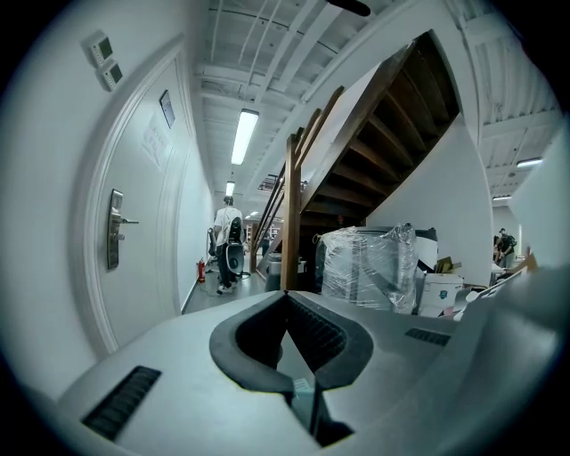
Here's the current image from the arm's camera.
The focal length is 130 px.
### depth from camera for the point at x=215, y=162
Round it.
Somewhere near 3.18 meters.

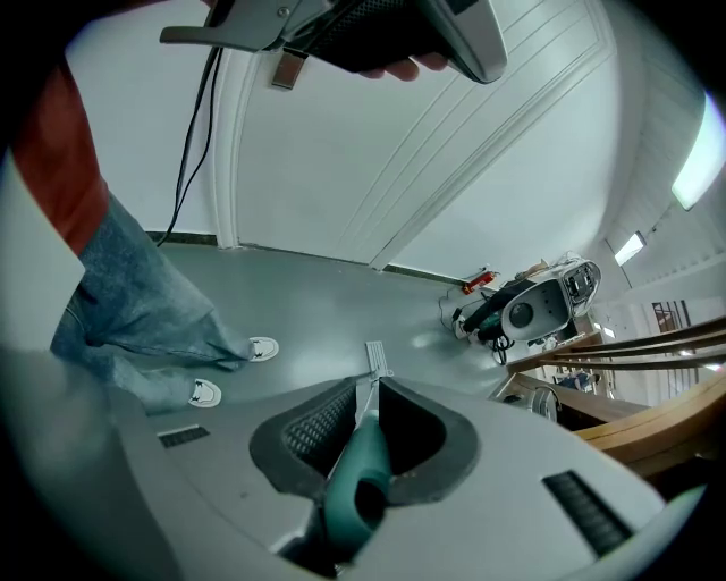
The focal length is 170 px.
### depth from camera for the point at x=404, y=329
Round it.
Somewhere near 1.43 meters.

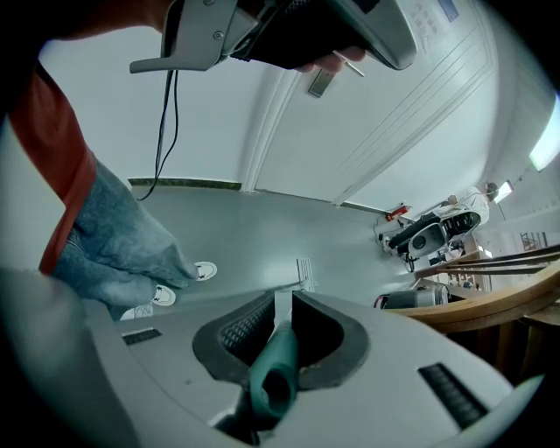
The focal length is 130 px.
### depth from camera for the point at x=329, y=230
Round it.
Somewhere near 1.52 meters.

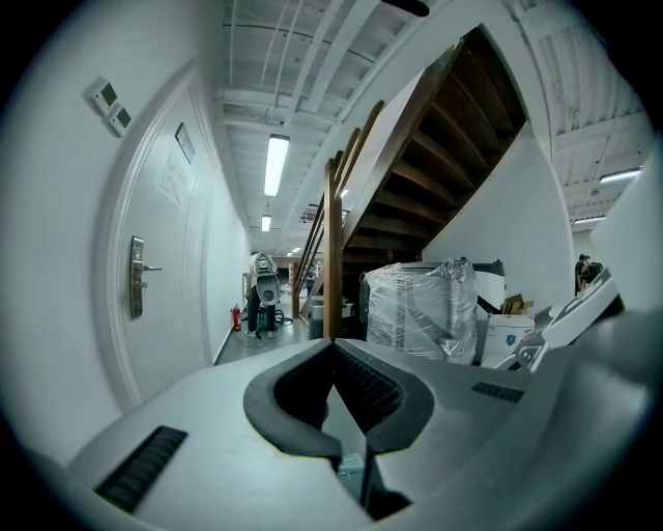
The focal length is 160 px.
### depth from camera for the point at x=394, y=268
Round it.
Somewhere near 1.12 meters.

